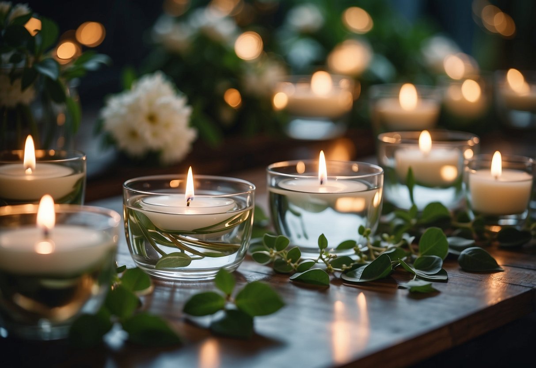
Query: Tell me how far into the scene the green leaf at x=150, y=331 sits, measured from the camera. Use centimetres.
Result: About 66.5 centimetres from the camera.
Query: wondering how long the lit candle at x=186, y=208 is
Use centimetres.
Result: Around 7.3 centimetres, longest side.
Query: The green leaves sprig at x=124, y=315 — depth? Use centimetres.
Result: It's roughly 68.3 centimetres from the lens.
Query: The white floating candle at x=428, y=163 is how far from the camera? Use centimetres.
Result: 98.8 centimetres from the camera.
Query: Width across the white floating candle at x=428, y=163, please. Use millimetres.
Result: Around 62 millimetres across.
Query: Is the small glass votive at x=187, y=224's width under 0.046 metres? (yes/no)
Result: No
